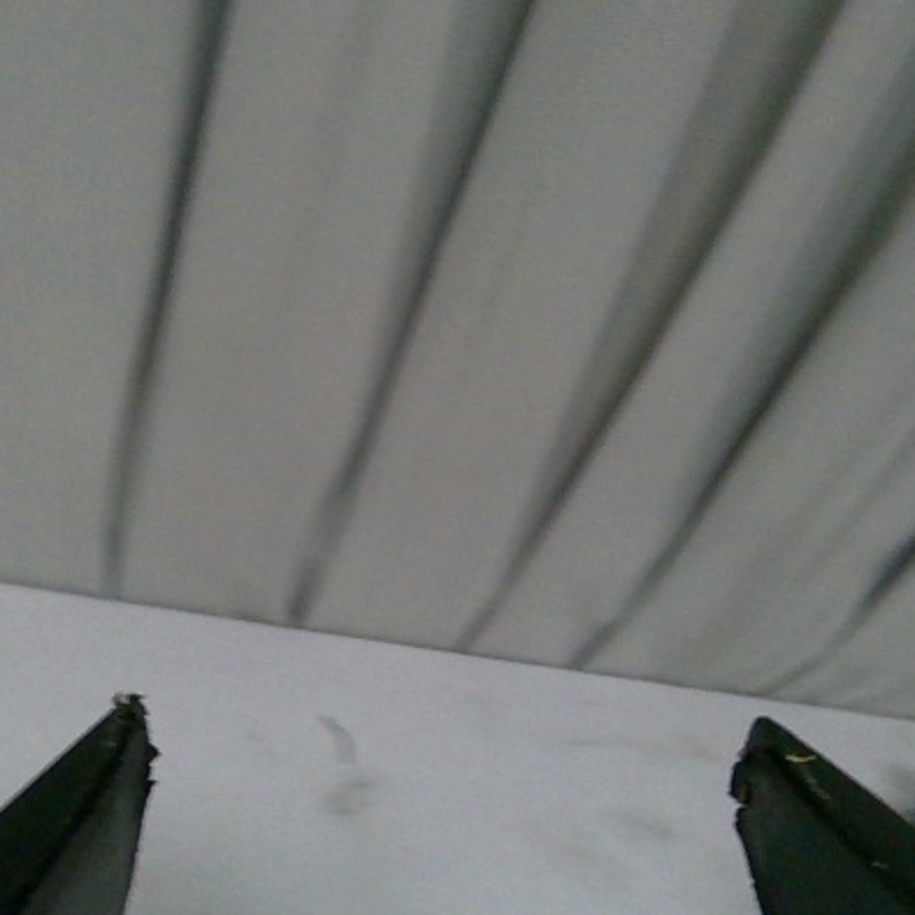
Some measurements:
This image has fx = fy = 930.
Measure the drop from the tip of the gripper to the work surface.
The tips are 31.7cm up.

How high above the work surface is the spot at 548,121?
Its height is 33.2cm.

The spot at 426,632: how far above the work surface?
It's 2.2cm up.

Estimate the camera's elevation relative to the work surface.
The camera is at 38.7cm.

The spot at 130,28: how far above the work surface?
It's 32.4cm up.

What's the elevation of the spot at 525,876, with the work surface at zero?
Its height is 0.0cm.

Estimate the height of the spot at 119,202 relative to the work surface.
Its height is 25.5cm.

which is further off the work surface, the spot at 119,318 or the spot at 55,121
The spot at 55,121 is higher.

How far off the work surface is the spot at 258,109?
It's 30.6cm up.

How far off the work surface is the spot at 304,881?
It's 0.0cm up.

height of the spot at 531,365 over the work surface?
It's 22.2cm up.

